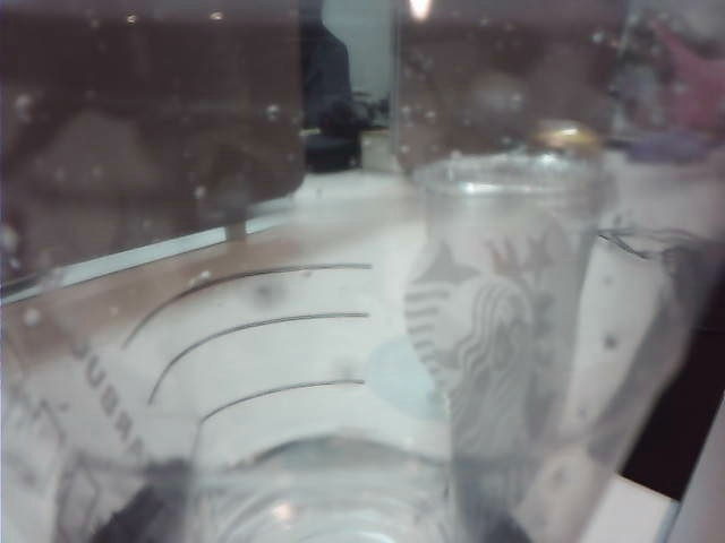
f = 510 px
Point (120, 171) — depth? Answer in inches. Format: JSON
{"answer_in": 24.2}
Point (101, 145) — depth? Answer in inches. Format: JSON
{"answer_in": 23.1}
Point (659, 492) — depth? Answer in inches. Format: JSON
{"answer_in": 8.4}
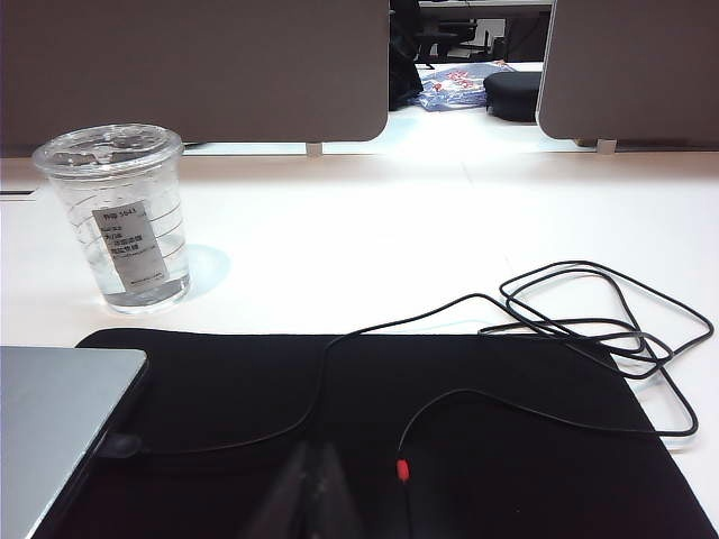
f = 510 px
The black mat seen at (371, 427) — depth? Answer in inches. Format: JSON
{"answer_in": 11.3}
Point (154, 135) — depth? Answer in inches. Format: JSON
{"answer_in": 14.5}
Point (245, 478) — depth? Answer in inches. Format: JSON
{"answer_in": 10.2}
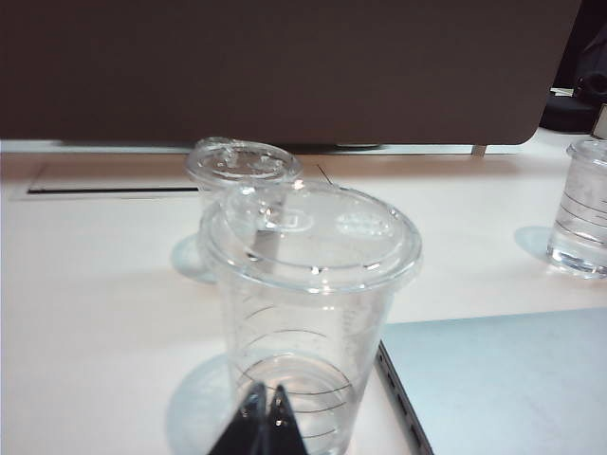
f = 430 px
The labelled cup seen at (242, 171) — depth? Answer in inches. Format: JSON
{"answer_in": 13.3}
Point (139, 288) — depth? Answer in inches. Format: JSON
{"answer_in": 14.6}
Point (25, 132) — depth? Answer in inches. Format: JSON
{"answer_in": 22.4}
